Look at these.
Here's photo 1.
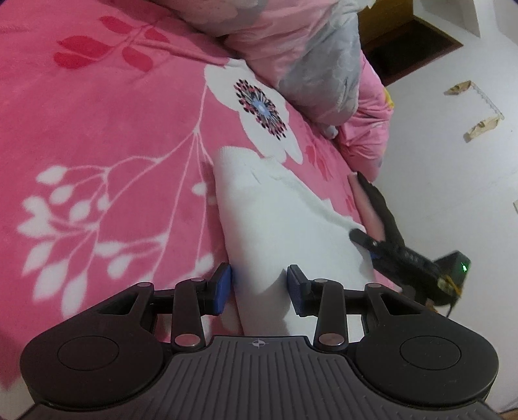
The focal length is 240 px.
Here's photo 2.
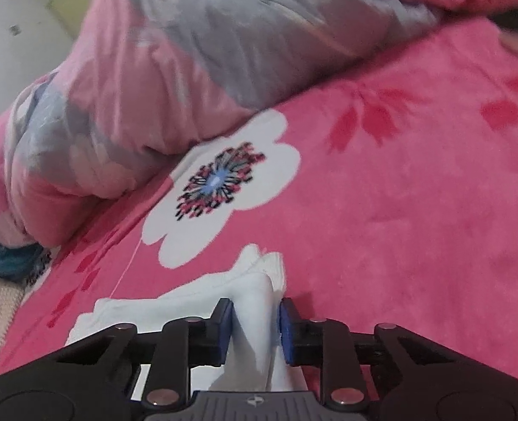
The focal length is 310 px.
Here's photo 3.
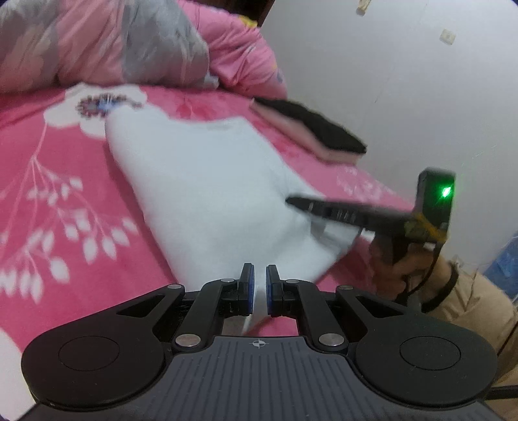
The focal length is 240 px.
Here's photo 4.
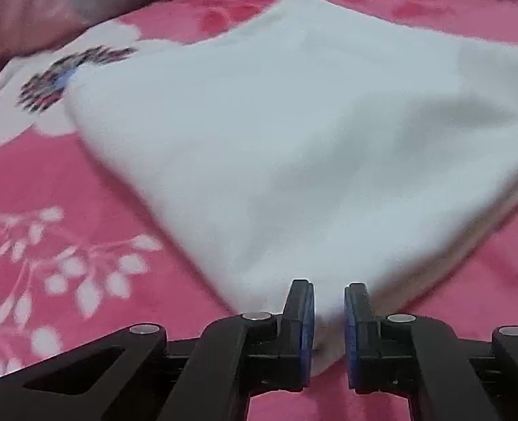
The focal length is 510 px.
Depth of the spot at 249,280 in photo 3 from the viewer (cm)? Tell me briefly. Looks like 11.4 centimetres.
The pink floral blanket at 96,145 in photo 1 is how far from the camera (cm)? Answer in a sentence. The pink floral blanket at 96,145 in photo 1 sits about 12.6 centimetres away.
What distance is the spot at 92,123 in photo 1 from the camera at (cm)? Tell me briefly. Approximately 12.8 centimetres.
